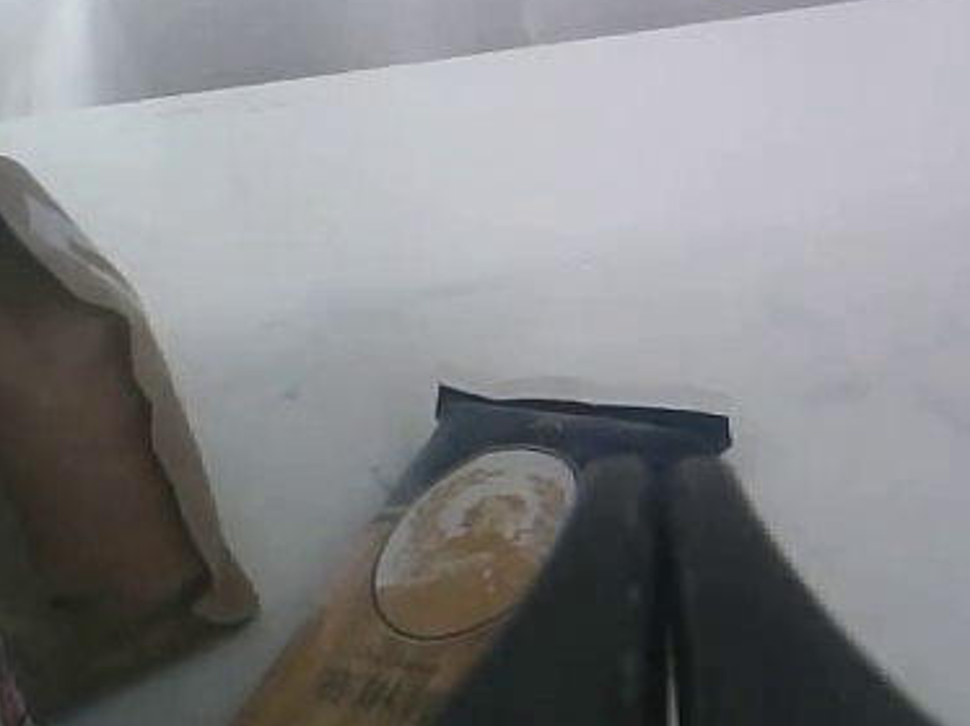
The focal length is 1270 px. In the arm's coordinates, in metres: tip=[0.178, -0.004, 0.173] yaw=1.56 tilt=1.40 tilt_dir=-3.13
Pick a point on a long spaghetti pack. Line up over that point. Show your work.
Long spaghetti pack: pixel (392, 690)
Spot straight below the gripper: below the image
Gap right in the image ≈ -0.073 m
Gap up in the image ≈ 0.125 m
Image right, in the arm's axes = (cos(yaw), sin(yaw)) = (cos(1.56), sin(1.56)) = (0.011, 1.000)
Image up, in the arm's axes = (-sin(yaw), cos(yaw)) = (-1.000, 0.011)
Move = gap right × image right + gap up × image up = -0.073 × (0.011, 1.000) + 0.125 × (-1.000, 0.011) = (-0.126, -0.072) m
Target = tip + move = (0.178, -0.004) + (-0.126, -0.072) = (0.052, -0.076) m
Distance to move = √((-0.126)² + (-0.072)²) = 0.145 m
Lined up already (within 0.02 m)? 0.145 ≥ 0.02, so no
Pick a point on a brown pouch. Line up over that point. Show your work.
Brown pouch: pixel (29, 431)
Spot straight below the gripper: below the image
Gap right in the image ≈ -0.157 m
Gap up in the image ≈ 0.159 m
Image right, in the arm's axes = (cos(yaw), sin(yaw)) = (cos(1.56), sin(1.56)) = (0.011, 1.000)
Image up, in the arm's axes = (-sin(yaw), cos(yaw)) = (-1.000, 0.011)
Move = gap right × image right + gap up × image up = -0.157 × (0.011, 1.000) + 0.159 × (-1.000, 0.011) = (-0.161, -0.155) m
Target = tip + move = (0.178, -0.004) + (-0.161, -0.155) = (0.017, -0.159) m
Distance to move = √((-0.161)² + (-0.155)²) = 0.223 m
Lined up already (within 0.02 m)? 0.223 ≥ 0.02, so no
